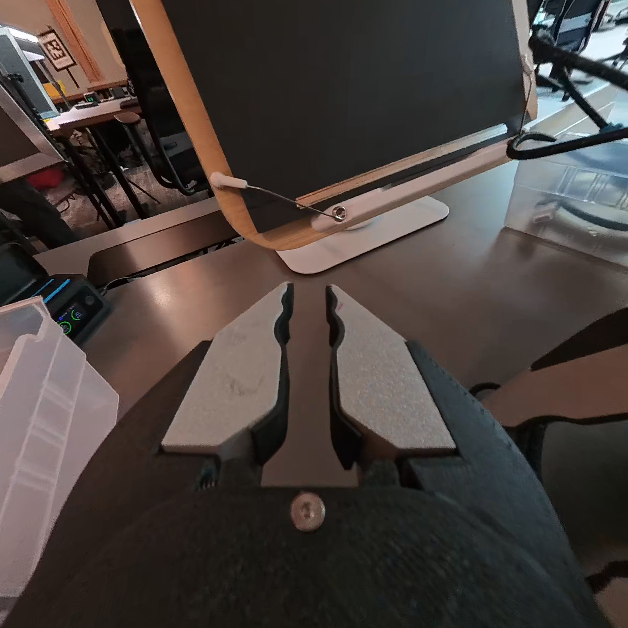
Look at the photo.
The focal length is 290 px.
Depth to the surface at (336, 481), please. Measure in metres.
I'd say 0.178 metres.

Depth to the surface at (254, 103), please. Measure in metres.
I'd say 0.193 metres.

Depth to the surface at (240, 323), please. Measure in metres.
I'd say 0.102 metres.

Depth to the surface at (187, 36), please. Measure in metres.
I'd say 0.175 metres.

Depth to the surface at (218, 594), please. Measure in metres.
I'd say 0.041 metres.

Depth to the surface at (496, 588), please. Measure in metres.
I'd say 0.042 metres.

